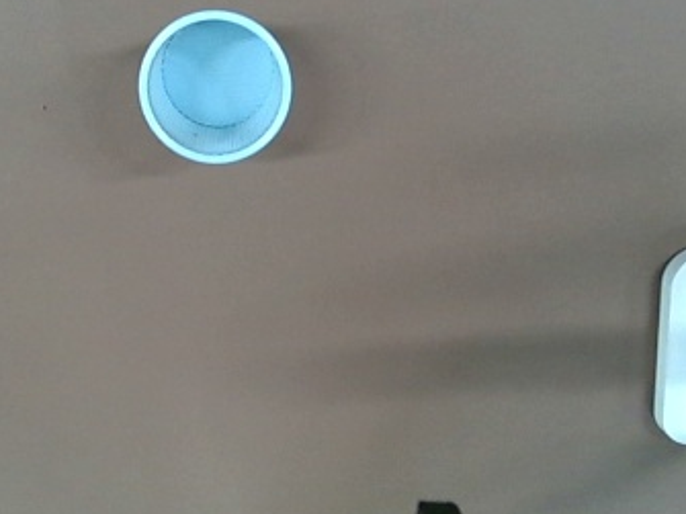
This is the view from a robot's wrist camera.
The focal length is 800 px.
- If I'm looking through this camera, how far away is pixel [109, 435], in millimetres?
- 628 mm
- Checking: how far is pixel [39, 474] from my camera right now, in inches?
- 24.8 in
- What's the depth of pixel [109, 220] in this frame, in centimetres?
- 57.0 cm
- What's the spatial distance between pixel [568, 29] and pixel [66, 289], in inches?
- 16.2 in
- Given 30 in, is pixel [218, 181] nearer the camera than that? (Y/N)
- Y
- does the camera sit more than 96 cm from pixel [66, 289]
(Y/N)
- N
